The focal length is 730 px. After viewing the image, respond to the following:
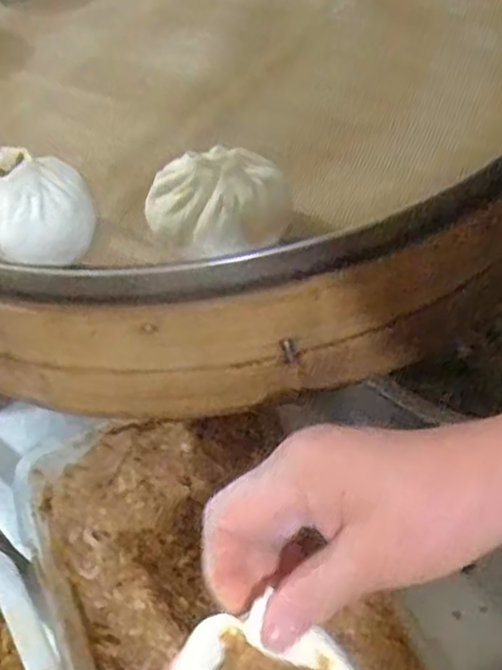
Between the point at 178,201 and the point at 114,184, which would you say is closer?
the point at 178,201

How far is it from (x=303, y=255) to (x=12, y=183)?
14.5 centimetres

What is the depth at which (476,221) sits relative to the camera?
35.4 centimetres

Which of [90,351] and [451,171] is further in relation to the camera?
[451,171]

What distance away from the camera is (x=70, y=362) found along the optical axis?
0.365m

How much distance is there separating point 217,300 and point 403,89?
0.708 ft

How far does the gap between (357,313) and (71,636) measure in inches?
10.62

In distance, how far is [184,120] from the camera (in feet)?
1.512

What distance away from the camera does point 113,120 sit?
46.5 cm

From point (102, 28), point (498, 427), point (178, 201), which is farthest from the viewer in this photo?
point (102, 28)

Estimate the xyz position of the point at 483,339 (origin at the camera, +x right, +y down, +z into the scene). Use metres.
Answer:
(0.182, 0.004, 0.595)

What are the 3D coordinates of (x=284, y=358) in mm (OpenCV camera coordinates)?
(16, 12, 366)

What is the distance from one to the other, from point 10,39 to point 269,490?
0.420 meters

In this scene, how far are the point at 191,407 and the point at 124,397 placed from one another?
3.7 cm

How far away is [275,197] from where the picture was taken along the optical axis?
351 millimetres

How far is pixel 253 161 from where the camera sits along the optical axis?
0.354 meters

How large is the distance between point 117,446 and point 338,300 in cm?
23.7

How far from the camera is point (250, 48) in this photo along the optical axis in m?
0.501

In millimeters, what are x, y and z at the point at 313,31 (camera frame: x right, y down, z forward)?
(41, -204, 504)

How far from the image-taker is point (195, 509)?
48.5cm

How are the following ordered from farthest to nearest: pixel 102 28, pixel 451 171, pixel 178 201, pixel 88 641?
pixel 102 28 > pixel 88 641 > pixel 451 171 > pixel 178 201

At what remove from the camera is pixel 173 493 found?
1.590 ft

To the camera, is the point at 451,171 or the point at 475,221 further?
the point at 451,171
